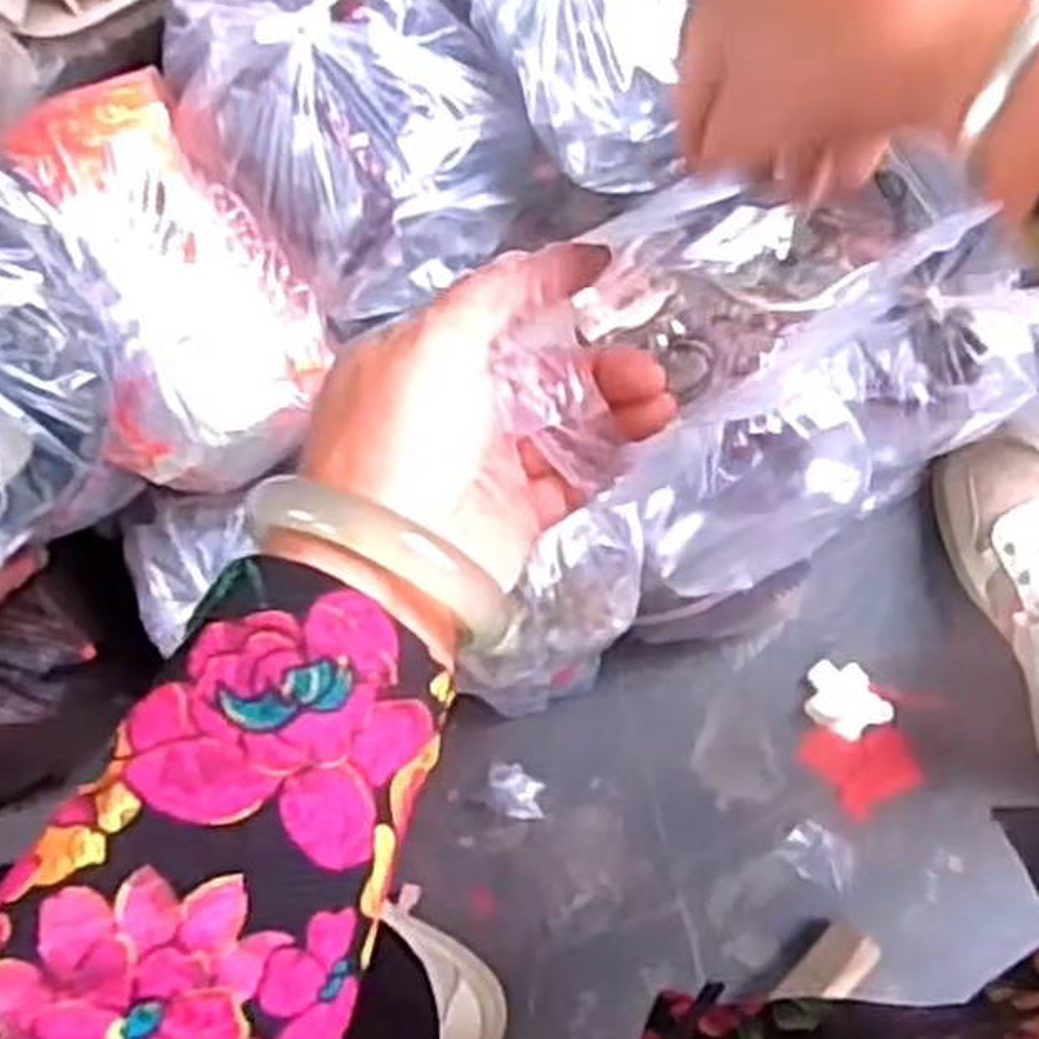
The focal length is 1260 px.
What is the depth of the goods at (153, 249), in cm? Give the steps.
Endpoints: (102, 80), (252, 481)
Actual size: about 19.1 cm
Size in pixels = sqrt((252 - 102)^2 + (481 - 80)^2) = 428 px
Distance from the camera = focal length * actual size / size in pixels = 1260 * 19.1 / 428 = 56.2 cm
